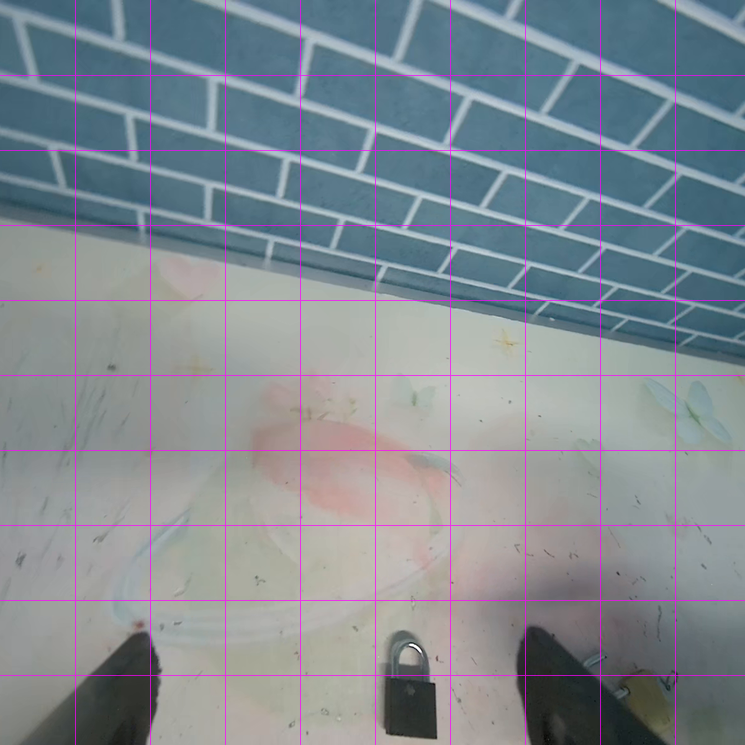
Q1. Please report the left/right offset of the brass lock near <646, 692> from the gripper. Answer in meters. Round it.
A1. right: 0.24 m

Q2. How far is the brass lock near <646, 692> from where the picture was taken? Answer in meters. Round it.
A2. 0.31 m

